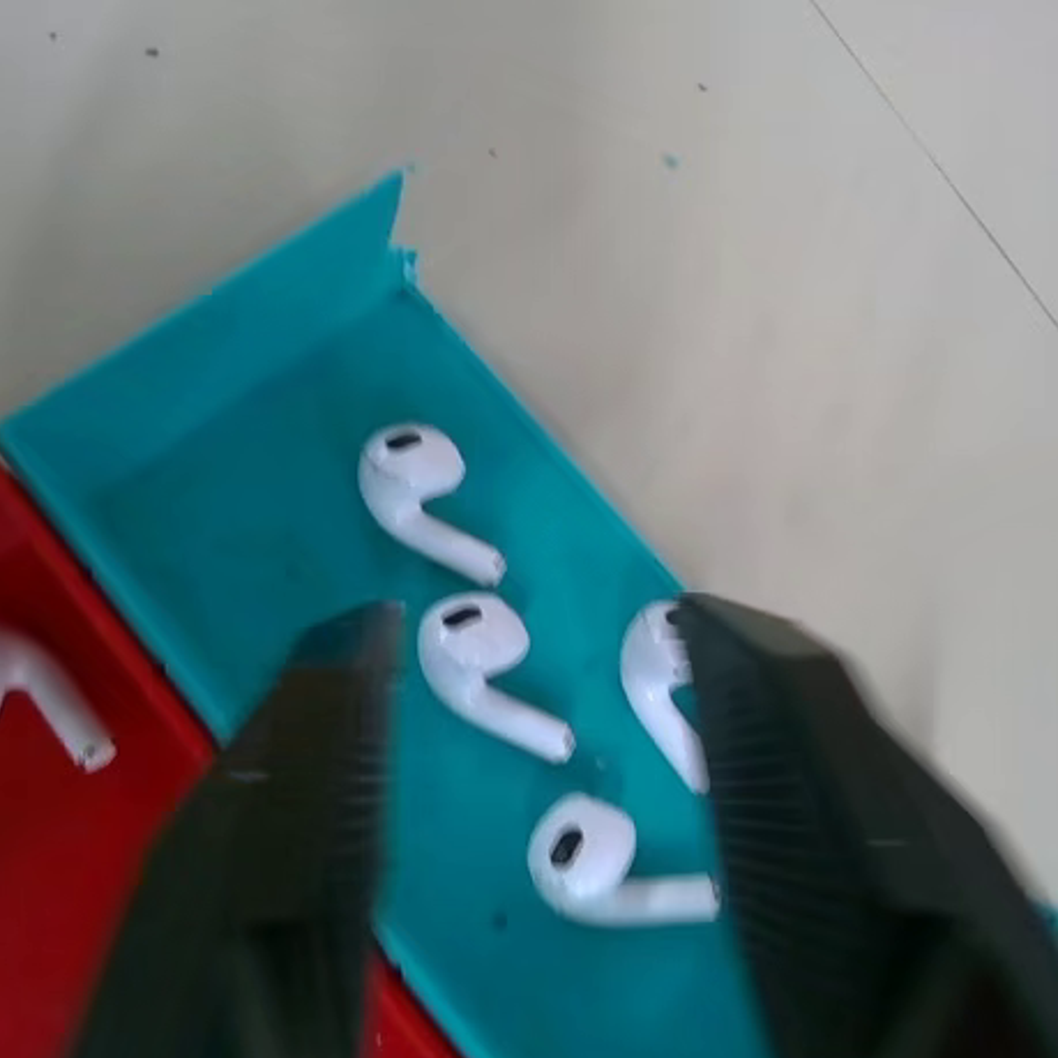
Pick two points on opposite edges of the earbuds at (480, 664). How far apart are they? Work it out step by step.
Real span ~ 2.8 cm
Edge pixels: (452, 599), (517, 746)
Span in the image = sqrt((517 - 452)**2 + (746 - 599)**2) = 161 px
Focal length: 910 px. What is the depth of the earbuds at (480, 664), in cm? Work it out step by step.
Depth = focal length * real span / span in the image = 910 * 2.8 / 161 = 15.8 cm
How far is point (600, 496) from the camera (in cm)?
17.8
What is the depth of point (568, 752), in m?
0.161
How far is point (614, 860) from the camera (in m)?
0.152
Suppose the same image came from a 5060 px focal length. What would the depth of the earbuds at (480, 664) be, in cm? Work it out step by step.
Depth = focal length * real span / span in the image = 5060 * 2.8 / 161 = 88.0 cm
